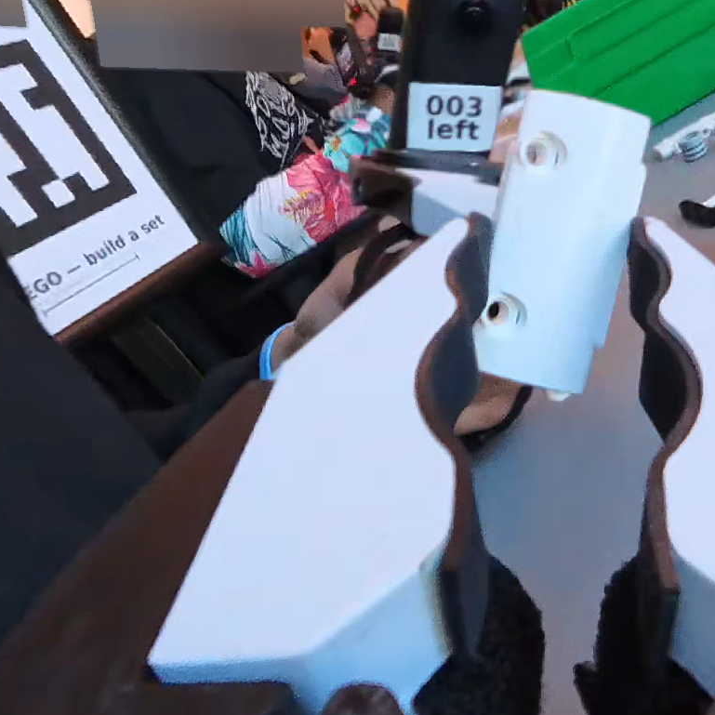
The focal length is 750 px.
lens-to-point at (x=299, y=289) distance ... 113 cm
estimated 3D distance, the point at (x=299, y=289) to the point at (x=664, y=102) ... 66 cm
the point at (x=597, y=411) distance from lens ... 30 cm
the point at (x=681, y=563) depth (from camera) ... 7 cm
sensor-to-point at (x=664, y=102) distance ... 57 cm
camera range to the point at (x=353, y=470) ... 9 cm
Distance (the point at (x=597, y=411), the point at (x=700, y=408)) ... 23 cm
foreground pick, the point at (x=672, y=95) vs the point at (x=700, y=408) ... the point at (x=700, y=408)
